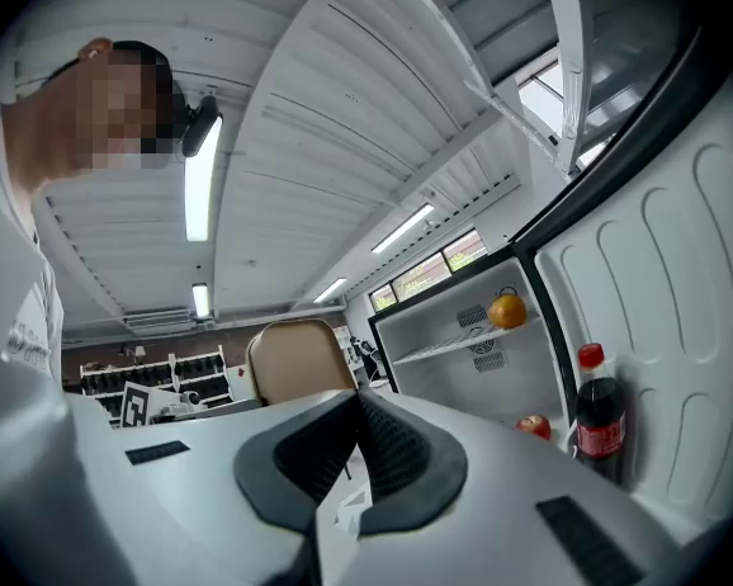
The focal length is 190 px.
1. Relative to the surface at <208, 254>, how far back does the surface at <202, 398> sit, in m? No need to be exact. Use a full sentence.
From the camera, the surface at <202, 398> is more distant than the surface at <208, 254> by 0.4m.
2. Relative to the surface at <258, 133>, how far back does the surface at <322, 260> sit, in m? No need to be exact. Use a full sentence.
From the camera, the surface at <322, 260> is more distant than the surface at <258, 133> by 2.4m.
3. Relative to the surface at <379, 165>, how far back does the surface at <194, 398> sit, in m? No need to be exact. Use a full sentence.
From the camera, the surface at <194, 398> is more distant than the surface at <379, 165> by 0.4m.
